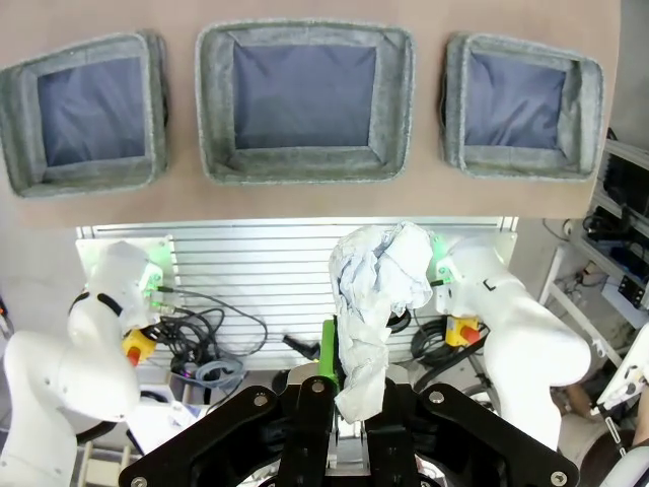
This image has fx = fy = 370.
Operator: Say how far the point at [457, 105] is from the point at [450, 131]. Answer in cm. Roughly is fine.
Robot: 5 centimetres
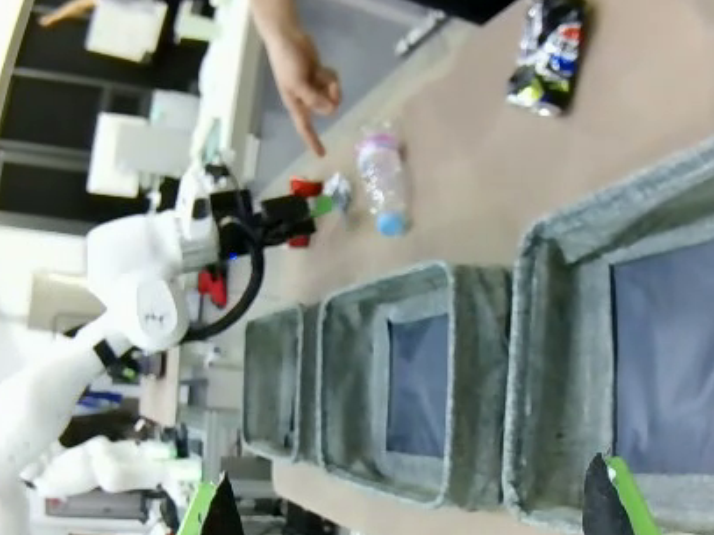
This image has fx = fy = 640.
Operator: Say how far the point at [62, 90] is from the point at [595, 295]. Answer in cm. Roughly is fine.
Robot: 626 centimetres
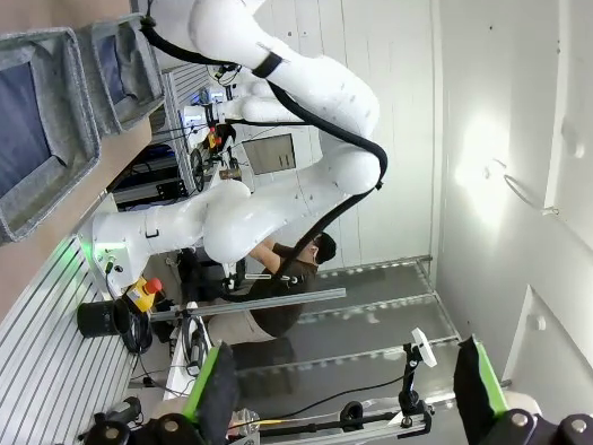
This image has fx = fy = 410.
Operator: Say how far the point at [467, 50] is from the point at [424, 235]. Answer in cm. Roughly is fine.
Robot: 208 centimetres
